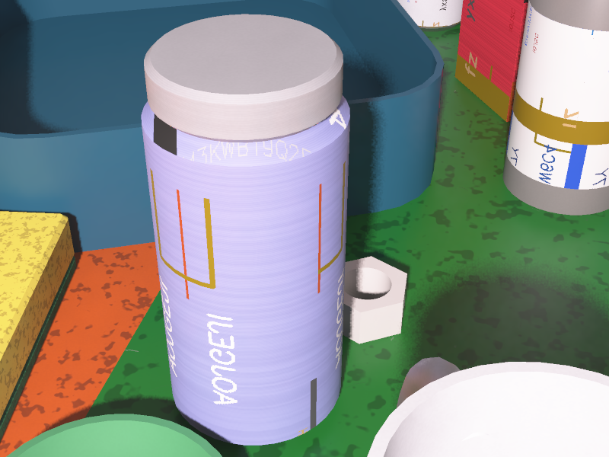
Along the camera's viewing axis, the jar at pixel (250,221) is 27.0 centimetres out.
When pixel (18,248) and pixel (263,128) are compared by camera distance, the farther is pixel (18,248).
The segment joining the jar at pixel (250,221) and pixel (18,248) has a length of 15.1 centimetres.
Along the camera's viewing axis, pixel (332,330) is 31.5 centimetres out.
